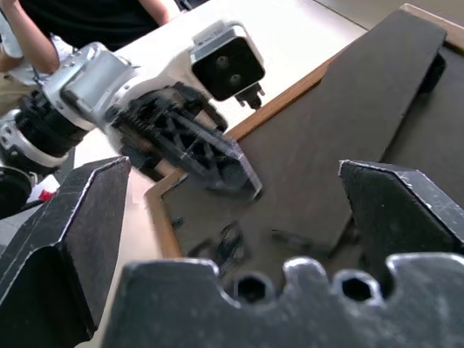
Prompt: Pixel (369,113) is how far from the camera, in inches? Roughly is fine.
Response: 8 in or so.

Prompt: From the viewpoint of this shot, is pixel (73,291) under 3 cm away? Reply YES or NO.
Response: NO

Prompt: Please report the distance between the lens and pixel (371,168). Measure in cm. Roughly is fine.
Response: About 9 cm.

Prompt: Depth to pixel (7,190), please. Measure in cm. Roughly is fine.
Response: Estimated at 28 cm.

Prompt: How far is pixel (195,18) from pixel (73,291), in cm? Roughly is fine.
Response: That's roughly 66 cm.

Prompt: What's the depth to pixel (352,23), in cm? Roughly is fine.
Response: I'd say 42 cm.

